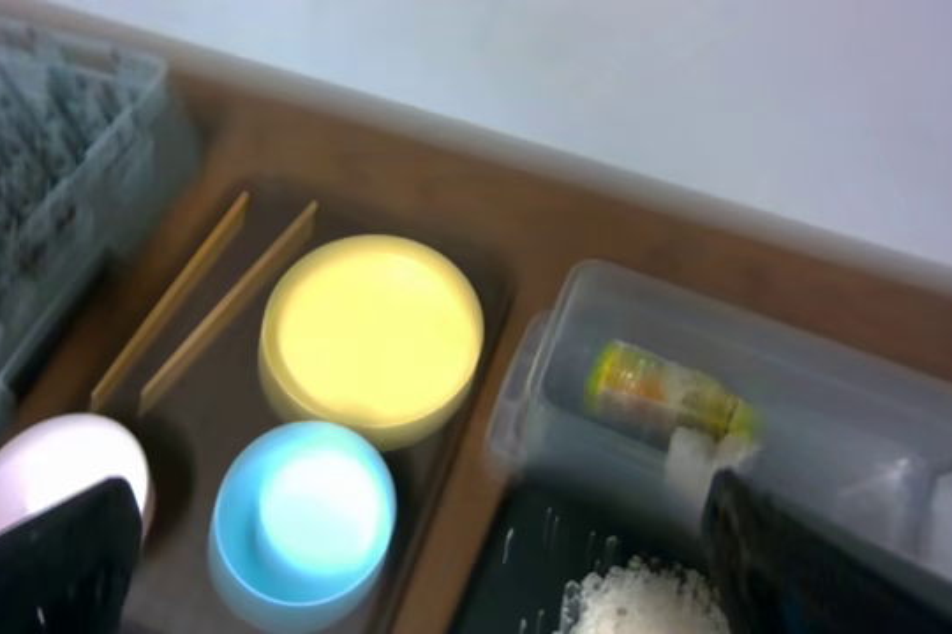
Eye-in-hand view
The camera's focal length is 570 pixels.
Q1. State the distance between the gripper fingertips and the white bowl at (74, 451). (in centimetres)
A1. 41.4

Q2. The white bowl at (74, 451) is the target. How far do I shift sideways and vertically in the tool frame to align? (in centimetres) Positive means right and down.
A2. [-24.9, 19.6]

